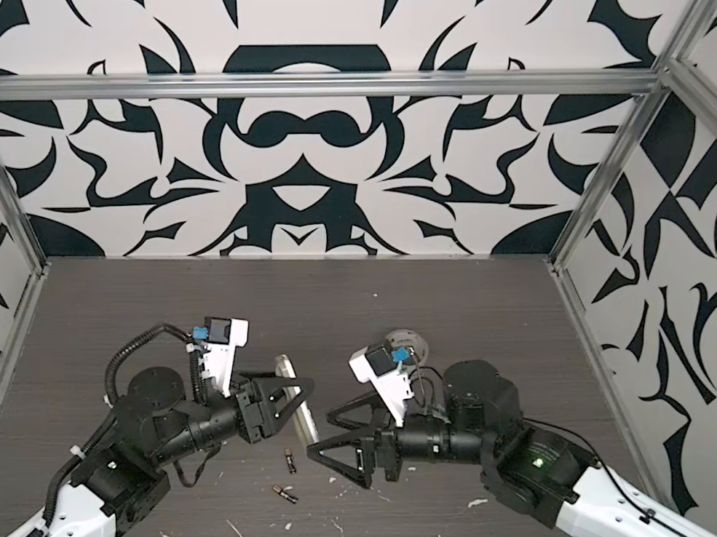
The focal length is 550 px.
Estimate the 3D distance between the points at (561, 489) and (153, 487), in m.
0.397
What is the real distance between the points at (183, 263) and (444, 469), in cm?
68.9
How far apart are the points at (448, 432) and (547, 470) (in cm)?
10.5
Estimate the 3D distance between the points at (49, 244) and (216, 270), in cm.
39.1
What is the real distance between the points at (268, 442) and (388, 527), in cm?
23.6
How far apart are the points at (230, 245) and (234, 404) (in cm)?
67.4
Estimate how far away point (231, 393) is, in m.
0.624
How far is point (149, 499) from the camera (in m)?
0.573
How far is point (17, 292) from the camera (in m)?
1.226
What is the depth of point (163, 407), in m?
0.540
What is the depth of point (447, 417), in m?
0.589
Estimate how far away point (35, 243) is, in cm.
122.4
